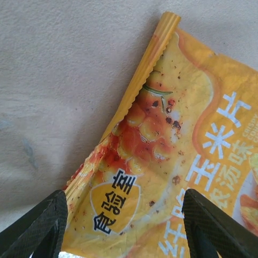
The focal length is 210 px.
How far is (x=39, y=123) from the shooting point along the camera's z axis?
88 mm

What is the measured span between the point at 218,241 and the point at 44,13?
10.4cm

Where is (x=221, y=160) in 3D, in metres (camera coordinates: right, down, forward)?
(0.051, 0.017, 0.117)

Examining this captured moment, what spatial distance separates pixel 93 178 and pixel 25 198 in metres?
0.032

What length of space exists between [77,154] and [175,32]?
80 mm

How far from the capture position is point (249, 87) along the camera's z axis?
0.373 feet

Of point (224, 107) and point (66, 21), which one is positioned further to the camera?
point (224, 107)

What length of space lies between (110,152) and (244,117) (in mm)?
75

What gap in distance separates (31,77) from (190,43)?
3.13 inches

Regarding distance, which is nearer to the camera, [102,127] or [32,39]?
[32,39]

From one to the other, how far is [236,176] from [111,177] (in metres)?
0.072

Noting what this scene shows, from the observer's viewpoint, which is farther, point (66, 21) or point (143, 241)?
point (143, 241)

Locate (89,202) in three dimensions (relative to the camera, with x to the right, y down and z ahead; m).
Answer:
(-0.020, 0.036, 0.102)

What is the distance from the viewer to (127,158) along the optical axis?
10.4 cm

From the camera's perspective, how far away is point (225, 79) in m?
0.111

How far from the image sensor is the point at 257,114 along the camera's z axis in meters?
0.115

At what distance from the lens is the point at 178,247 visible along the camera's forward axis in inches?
4.37

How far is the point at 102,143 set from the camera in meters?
0.101

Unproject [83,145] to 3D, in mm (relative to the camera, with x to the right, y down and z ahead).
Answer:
(-22, 8, 103)

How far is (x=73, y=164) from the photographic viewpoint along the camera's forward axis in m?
0.102

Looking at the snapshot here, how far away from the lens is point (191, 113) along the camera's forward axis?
109 millimetres
